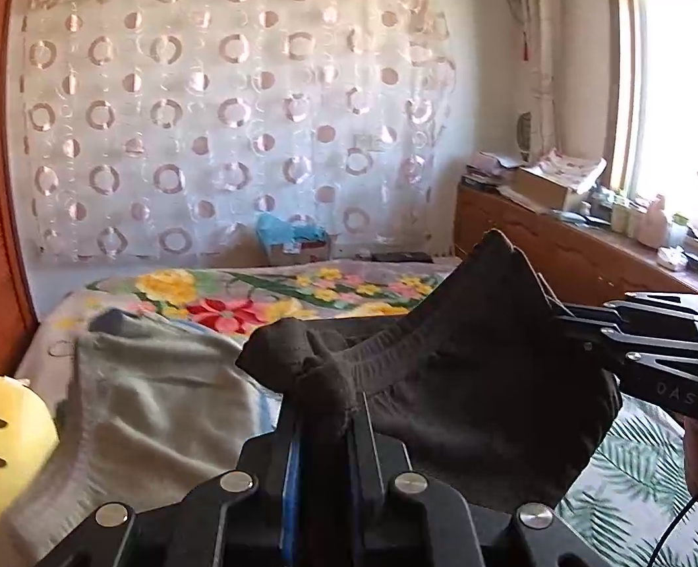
- sensor-to-surface at (451, 108) distance: 2.1 m
- far object the surface at (609, 345) vs the surface at (257, 22): the surface at (257, 22)
- closer to viewer the surface at (180, 74) vs the surface at (403, 305): the surface at (403, 305)
- real distance the surface at (180, 74) to the surface at (609, 345): 2.0 m
- the surface at (300, 130) distance from viewpoint: 1.9 m
- lens-to-surface at (264, 238) distance: 2.0 m
